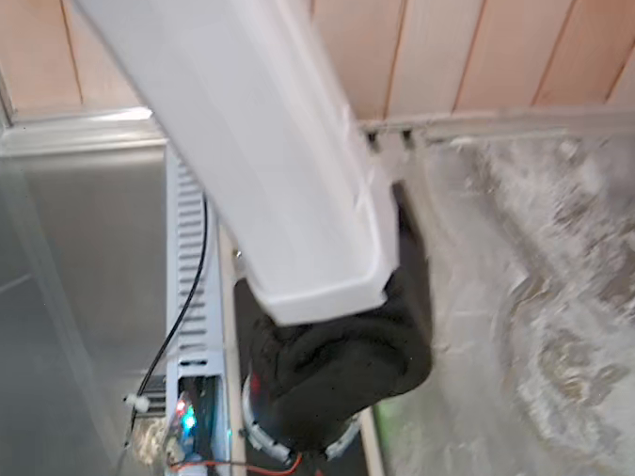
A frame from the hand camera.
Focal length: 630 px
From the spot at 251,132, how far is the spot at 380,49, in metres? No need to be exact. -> That's roughly 0.43 metres.
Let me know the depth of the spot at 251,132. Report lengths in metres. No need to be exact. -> It's 0.21 metres away.
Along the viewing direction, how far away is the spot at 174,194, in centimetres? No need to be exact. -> Its depth is about 51 centimetres.
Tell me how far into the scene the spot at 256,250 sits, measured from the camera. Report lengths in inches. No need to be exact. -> I'd estimate 10 inches.
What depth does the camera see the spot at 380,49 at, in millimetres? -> 613 millimetres from the camera.
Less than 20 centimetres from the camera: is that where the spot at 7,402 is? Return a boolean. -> false
